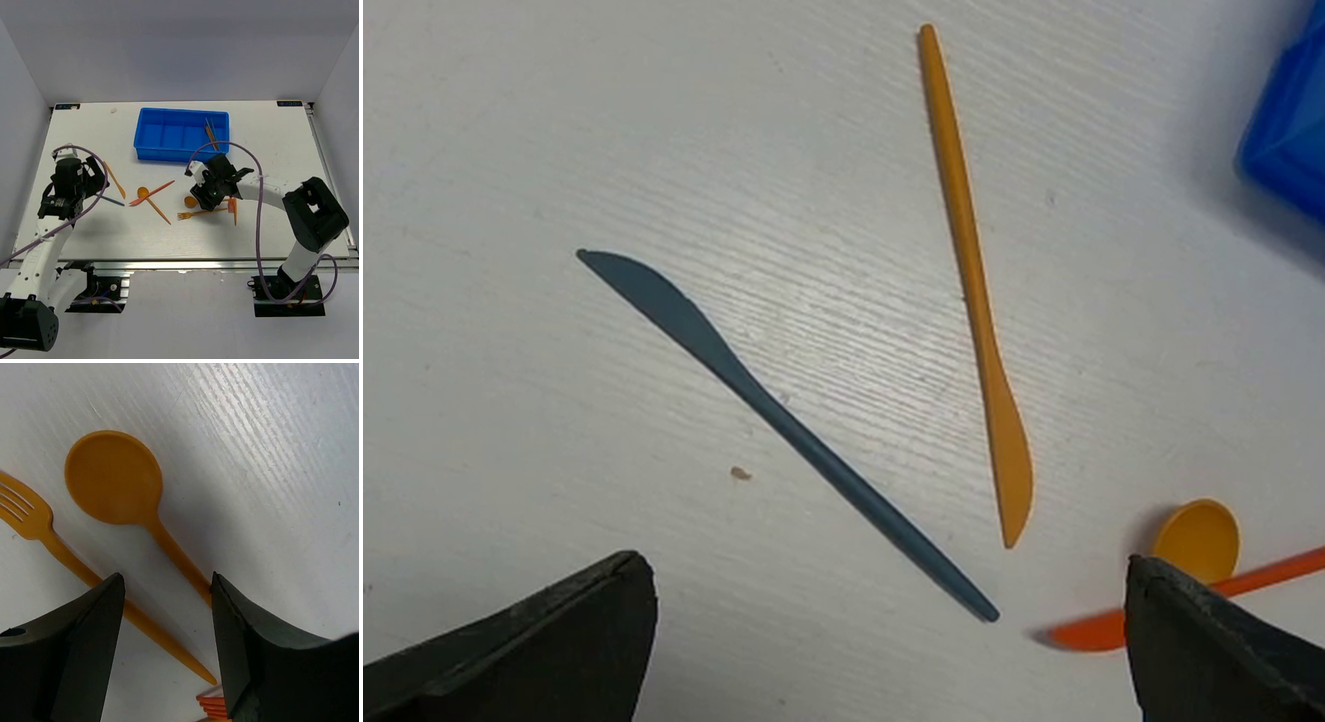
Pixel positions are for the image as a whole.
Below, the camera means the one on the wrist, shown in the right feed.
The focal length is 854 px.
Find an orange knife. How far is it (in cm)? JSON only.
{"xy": [976, 297], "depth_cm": 30.8}
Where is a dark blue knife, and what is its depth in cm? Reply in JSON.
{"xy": [786, 425], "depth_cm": 29.2}
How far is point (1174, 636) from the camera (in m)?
0.121
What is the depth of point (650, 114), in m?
0.284
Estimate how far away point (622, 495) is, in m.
0.281
